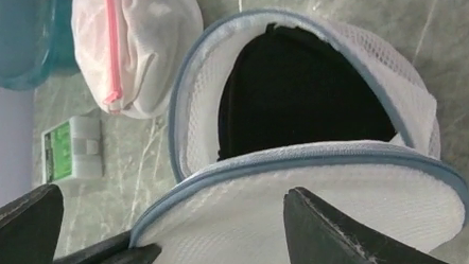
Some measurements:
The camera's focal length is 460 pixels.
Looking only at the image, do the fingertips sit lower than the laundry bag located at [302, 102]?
Yes.
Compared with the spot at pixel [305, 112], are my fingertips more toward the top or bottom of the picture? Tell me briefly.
The fingertips are nearer the bottom of the picture than the spot at pixel [305, 112].
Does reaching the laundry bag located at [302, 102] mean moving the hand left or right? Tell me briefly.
The answer is right.
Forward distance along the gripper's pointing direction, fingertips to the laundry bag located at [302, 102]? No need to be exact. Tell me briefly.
The laundry bag located at [302, 102]: 119mm.
